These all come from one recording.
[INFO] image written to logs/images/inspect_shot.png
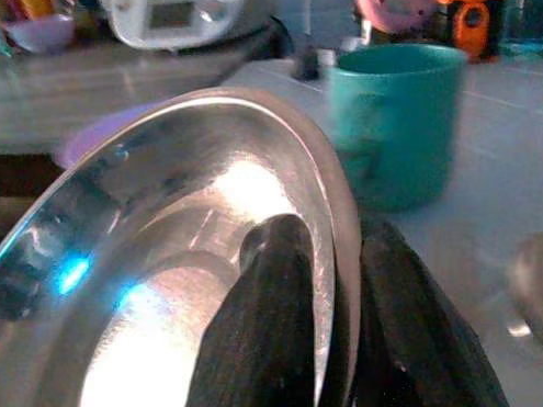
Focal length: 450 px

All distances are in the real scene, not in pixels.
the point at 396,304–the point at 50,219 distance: 15.3 cm
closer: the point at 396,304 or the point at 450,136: the point at 396,304
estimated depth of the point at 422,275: 7.1 cm
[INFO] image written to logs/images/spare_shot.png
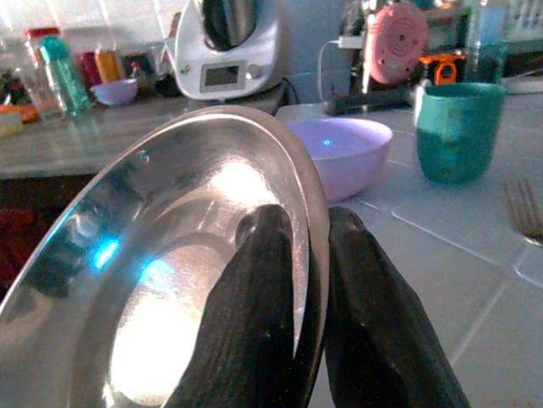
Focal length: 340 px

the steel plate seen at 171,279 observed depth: 16.0 cm
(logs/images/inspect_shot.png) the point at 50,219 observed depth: 17.7 cm
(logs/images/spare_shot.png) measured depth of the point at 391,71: 69.5 cm
